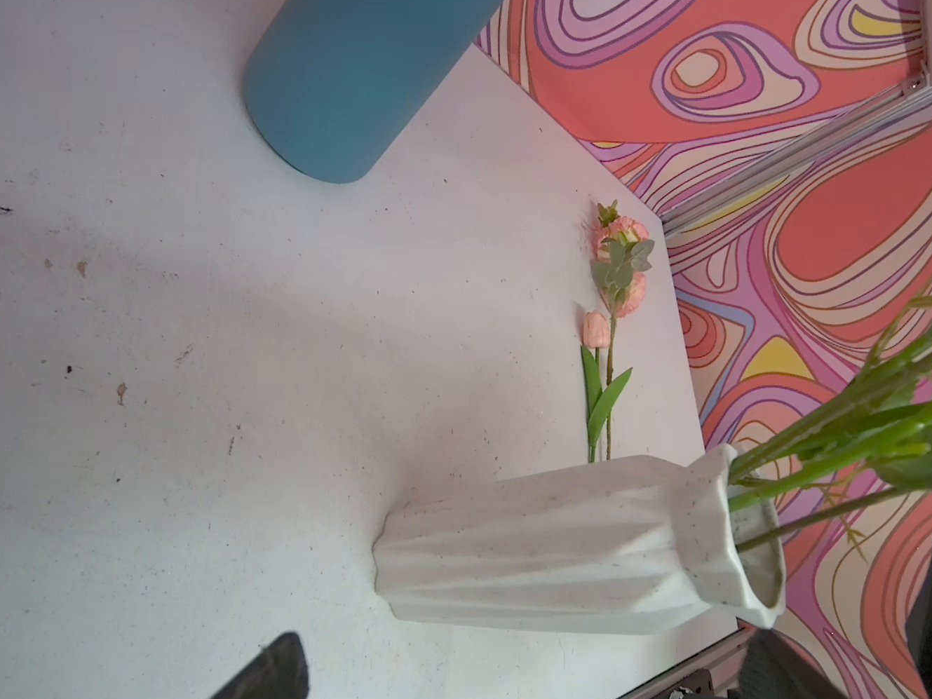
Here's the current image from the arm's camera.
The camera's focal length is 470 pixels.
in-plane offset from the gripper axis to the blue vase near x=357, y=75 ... left: 10.2 cm / up: 12.1 cm
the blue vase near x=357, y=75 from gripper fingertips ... 31.9 cm
